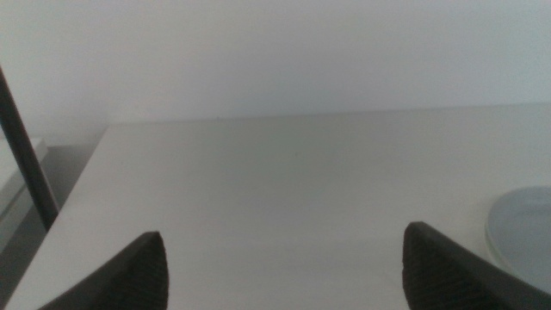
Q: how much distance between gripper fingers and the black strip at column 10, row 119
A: 14.9 in
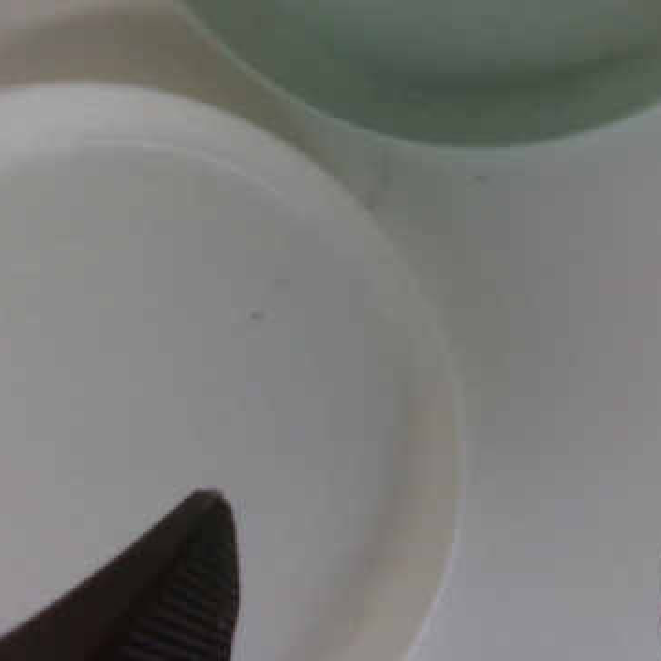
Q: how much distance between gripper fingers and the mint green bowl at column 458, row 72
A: 5.4 in
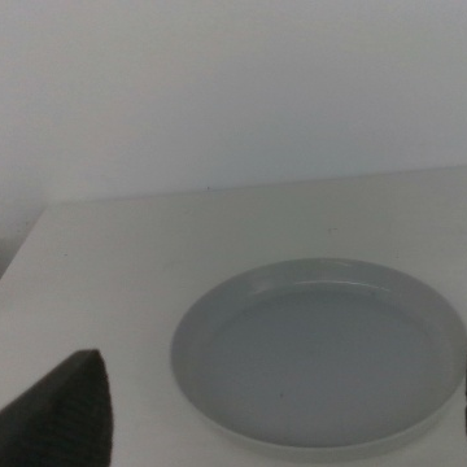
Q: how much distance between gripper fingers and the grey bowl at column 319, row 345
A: 10.9 in
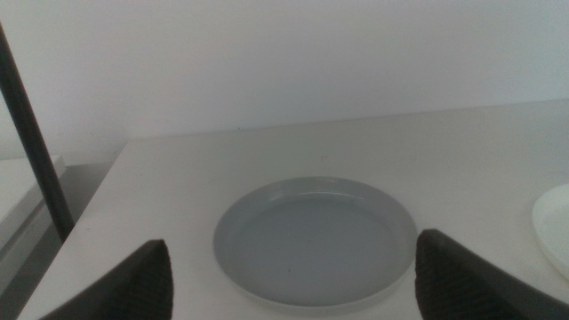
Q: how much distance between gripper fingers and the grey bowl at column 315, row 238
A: 10.8 in
